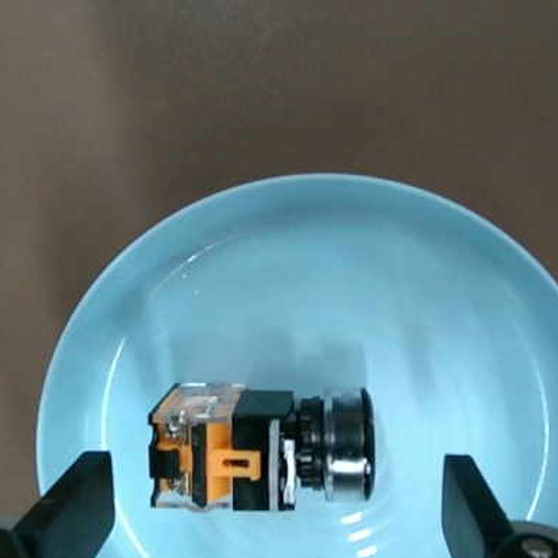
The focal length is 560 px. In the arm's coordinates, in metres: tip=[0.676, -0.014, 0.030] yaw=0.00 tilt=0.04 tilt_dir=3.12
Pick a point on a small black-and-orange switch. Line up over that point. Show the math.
Small black-and-orange switch: pixel (258, 448)
Where the gripper would land: (277, 485)
Gap right in the picture ~ -0.005 m
Gap up in the picture ~ 0.012 m
Picture right, in the arm's axes = (cos(yaw), sin(yaw)) = (cos(0.00), sin(0.00)) = (1.000, 0.000)
Picture up, in the arm's axes = (-sin(yaw), cos(yaw)) = (0.000, 1.000)
Move = gap right * picture right + gap up * picture up = -0.005 * (1.000, 0.000) + 0.012 * (0.000, 1.000) = (-0.005, 0.012) m
New position = tip + move = (0.676, -0.014) + (-0.005, 0.012) = (0.671, -0.002) m
Distance to move = sqrt((-0.005)**2 + 0.012**2) = 0.013 m
Already lined up (within 0.02 m)? 0.013 < 0.02, so yes
